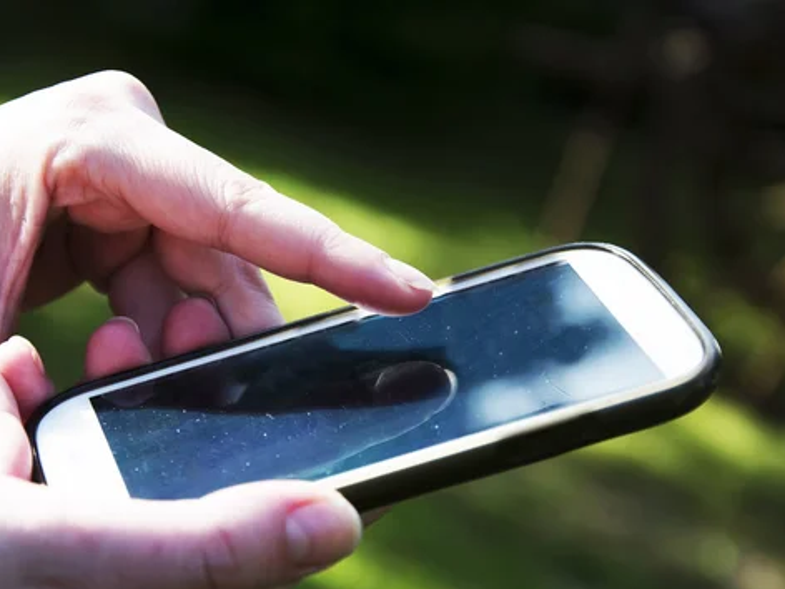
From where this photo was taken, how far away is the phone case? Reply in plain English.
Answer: Its depth is about 34.9 cm.
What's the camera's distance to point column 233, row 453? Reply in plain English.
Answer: Estimated at 36.2 cm.
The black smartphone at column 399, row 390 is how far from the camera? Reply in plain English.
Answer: The black smartphone at column 399, row 390 sits about 37.3 cm away.
